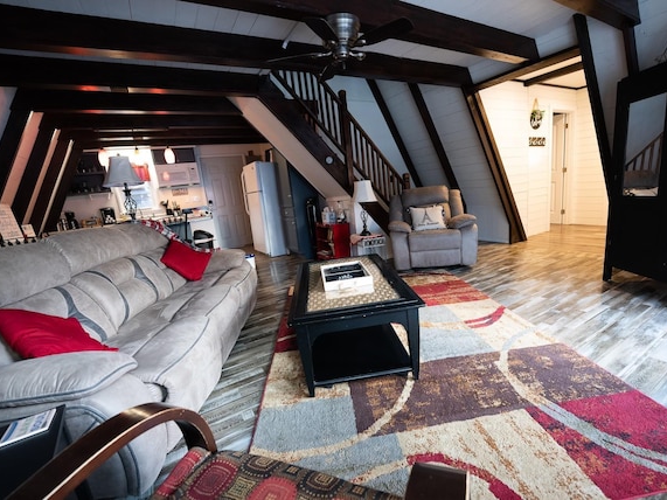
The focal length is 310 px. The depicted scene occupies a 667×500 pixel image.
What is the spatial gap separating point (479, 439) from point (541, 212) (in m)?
5.04

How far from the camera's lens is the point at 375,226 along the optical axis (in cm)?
447

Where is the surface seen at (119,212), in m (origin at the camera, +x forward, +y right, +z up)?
(6.43, -4.36, 0.78)

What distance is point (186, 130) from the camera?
19.1ft

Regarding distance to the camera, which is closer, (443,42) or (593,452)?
(593,452)

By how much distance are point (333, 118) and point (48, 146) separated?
3796 mm

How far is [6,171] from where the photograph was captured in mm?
3172

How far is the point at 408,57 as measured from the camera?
3499 mm

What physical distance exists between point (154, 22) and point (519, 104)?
451cm

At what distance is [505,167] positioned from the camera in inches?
168

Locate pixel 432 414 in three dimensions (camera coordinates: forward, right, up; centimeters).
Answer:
(147, 49, -80)

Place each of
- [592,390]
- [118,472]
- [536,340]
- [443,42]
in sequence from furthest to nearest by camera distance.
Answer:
[443,42] → [536,340] → [592,390] → [118,472]

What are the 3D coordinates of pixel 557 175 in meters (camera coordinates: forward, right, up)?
(5.74, 4.33, 1.43)

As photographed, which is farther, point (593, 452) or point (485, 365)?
point (485, 365)

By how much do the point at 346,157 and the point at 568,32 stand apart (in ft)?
8.37

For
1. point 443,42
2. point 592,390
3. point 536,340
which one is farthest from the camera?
point 443,42

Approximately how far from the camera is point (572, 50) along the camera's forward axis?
118 inches

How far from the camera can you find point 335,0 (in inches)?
78.4

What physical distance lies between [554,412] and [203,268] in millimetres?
2716

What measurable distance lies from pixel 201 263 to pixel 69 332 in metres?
1.43

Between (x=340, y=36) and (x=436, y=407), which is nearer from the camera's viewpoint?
(x=436, y=407)

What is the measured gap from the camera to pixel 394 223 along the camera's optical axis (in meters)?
3.72

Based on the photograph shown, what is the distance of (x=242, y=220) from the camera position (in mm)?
7508
